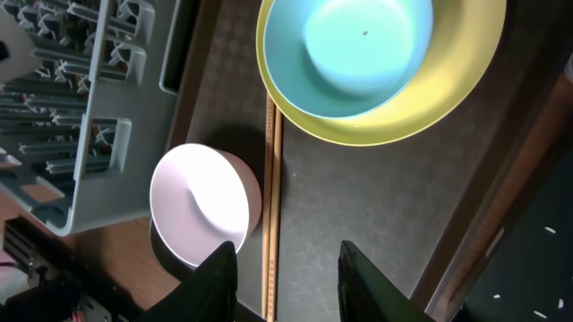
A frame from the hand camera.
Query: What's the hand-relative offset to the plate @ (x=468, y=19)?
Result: 13.0 centimetres to the right; 7.7 centimetres up; 15.6 centimetres forward
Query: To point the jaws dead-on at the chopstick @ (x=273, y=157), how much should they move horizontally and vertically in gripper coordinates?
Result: 1.1 centimetres to the left; 4.6 centimetres down
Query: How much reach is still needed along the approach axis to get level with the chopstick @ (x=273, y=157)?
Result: Roughly 18.8 centimetres
